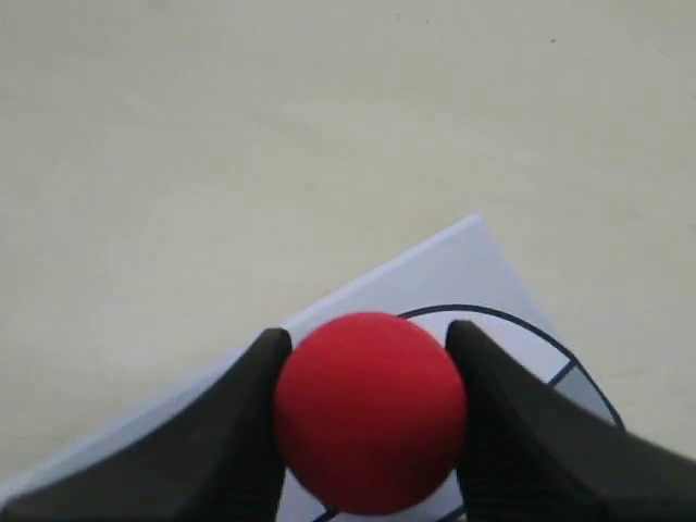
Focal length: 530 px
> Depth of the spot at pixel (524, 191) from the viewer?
21.8 centimetres
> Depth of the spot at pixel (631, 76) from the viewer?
23.9 centimetres
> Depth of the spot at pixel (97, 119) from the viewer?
23.0 centimetres
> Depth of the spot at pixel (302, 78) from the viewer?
23.8 centimetres
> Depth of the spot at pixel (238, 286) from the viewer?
20.3 centimetres
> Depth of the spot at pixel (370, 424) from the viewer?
9.2 centimetres
